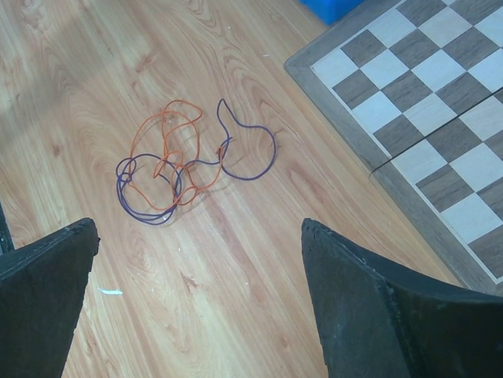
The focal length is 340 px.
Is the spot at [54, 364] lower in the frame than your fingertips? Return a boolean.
True.
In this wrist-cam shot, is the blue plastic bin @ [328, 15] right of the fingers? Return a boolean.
true
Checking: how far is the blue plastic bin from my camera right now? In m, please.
Maybe 0.331 m.
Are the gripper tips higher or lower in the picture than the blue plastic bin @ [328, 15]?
In the picture, the gripper tips appear lower than the blue plastic bin @ [328, 15].
